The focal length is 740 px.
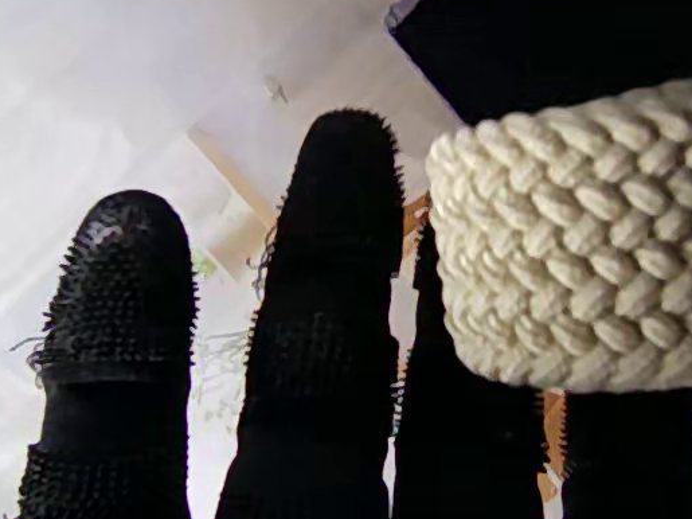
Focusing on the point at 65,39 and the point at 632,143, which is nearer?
the point at 632,143

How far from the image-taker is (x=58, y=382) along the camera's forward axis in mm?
107

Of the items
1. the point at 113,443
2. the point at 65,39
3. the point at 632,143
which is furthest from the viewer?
the point at 65,39

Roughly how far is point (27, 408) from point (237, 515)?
0.394 m

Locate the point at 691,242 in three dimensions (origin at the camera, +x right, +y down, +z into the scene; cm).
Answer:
(3.4, -0.2, 6.9)

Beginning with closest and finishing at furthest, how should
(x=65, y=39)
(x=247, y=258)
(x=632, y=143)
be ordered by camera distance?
(x=632, y=143) → (x=65, y=39) → (x=247, y=258)

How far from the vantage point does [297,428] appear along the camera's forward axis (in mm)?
96

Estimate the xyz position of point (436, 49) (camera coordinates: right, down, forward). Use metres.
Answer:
(0.022, -0.051, 0.174)

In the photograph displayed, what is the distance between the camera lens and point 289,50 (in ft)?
1.556

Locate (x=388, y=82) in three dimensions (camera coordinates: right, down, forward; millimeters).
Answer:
(31, -125, 510)

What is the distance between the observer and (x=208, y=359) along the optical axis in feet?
1.615

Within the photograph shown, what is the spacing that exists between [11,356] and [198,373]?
10.8 cm

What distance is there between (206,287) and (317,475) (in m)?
0.397

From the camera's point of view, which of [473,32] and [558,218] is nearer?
[558,218]

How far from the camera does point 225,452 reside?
517 mm

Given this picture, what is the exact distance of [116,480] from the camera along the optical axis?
0.101m

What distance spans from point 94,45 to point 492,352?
400mm

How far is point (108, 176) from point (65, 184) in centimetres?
2.3

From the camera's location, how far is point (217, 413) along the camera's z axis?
0.507 meters

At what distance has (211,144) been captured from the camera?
46.3 cm

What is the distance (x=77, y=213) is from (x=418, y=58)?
31.1cm

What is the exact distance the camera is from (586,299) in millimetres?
73

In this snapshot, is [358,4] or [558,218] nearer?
[558,218]
